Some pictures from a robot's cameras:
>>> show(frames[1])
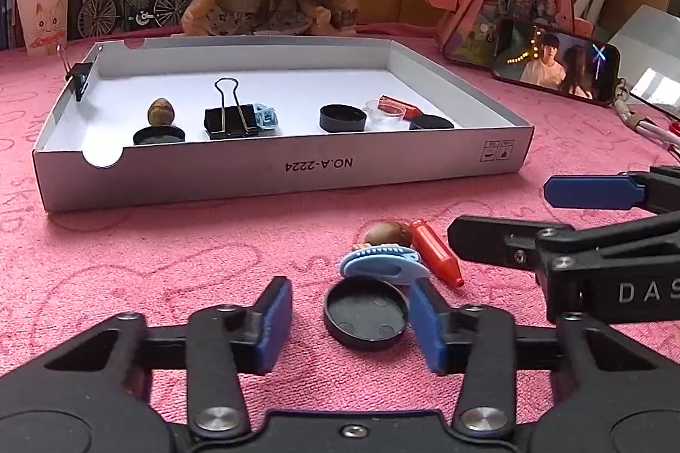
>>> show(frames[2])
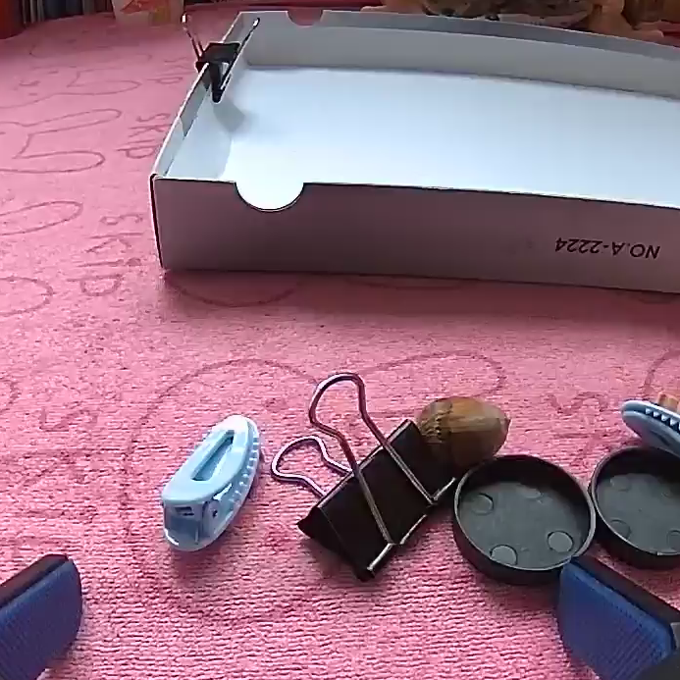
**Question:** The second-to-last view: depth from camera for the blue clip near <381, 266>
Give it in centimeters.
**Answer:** The distance from the camera to the blue clip near <381, 266> is 17.7 cm.

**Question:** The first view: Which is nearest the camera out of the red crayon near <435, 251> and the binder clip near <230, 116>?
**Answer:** Between the red crayon near <435, 251> and the binder clip near <230, 116>, the one that comes first in depth is the red crayon.

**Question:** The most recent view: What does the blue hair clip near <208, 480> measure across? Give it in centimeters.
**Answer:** The true width of the blue hair clip near <208, 480> is 1.7 cm.

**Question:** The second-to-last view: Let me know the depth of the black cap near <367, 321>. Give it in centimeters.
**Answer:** The camera sees the black cap near <367, 321> at a depth of 16.6 cm.

